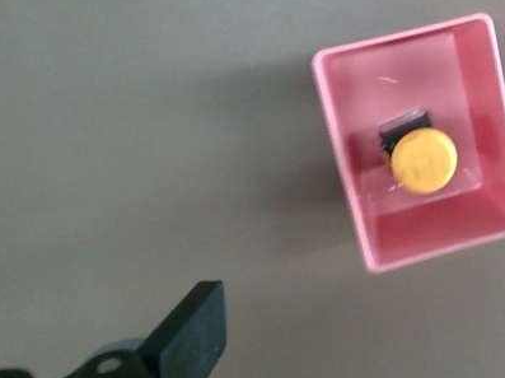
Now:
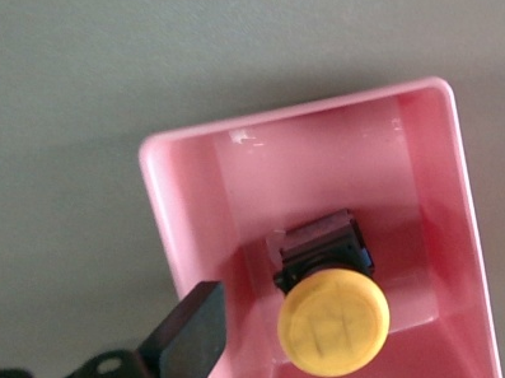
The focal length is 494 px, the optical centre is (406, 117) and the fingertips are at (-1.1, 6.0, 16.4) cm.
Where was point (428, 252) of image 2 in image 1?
[475, 140]
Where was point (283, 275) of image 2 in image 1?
[386, 143]
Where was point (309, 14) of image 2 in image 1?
out of view
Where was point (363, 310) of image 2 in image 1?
[442, 151]
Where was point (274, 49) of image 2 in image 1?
[371, 1]
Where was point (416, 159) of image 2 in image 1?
[467, 75]
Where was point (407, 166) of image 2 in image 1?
[461, 80]
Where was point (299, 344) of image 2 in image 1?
[405, 171]
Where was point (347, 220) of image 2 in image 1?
[424, 113]
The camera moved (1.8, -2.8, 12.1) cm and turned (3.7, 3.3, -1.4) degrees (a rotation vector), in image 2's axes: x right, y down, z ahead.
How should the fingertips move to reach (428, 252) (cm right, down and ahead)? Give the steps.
Same point in image 1: (475, 140)
Lens distortion: small
Without the rotation = (475, 140) rotated by (-3.7, -3.3, 1.4) degrees = (445, 173)
Shift in y = 173 - 252 = -79 px
Pixels from centre = 173 - 117 = 56 px
Depth = (focal length * move down - pixels from centre * move ahead) / shift = (494 * (-2.8) - 56 * 12.1) / (-79) = (-1383.2 - 677.6) / (-79) = -2060.8 / (-79) = 26.1 cm
Right of the camera = (x - centre x) * depth / focal length = (428 - 406) * 26.1 / 494 = 1.2 cm
Down from the camera = (y - centre y) * depth / focal length = (252 - 117) * 26.1 / 494 = 7.1 cm
From the fingertips = (right, down, depth) - fingertips = (1.2, 7.1, 26.1) - (-1.1, 6.0, 16.4) = (2.3, 1.1, 9.7) cm
If I closed now, would that point be between the fingertips? no
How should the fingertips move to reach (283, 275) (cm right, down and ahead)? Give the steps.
Same point in image 1: (386, 143)
Lens distortion: small
Without the rotation = (386, 143) rotated by (-3.7, -3.3, 1.4) degrees = (356, 174)
Shift in y = 174 - 275 = -101 px
Pixels from centre = 174 - 117 = 57 px
Depth = (focal length * move down - pixels from centre * move ahead) / shift = (494 * (-2.8) - 57 * 12.1) / (-101) = (-1383.2 - 689.7) / (-101) = -2072.9 / (-101) = 20.5 cm
Right of the camera = (x - centre x) * depth / focal length = (283 - 406) * 20.5 / 494 = -5.1 cm
Down from the camera = (y - centre y) * depth / focal length = (275 - 117) * 20.5 / 494 = 6.6 cm
From the fingertips = (right, down, depth) - fingertips = (-5.1, 6.6, 20.5) - (-1.1, 6.0, 16.4) = (-4.0, 0.6, 4.1) cm
If I closed now, would that point be between the fingertips? no
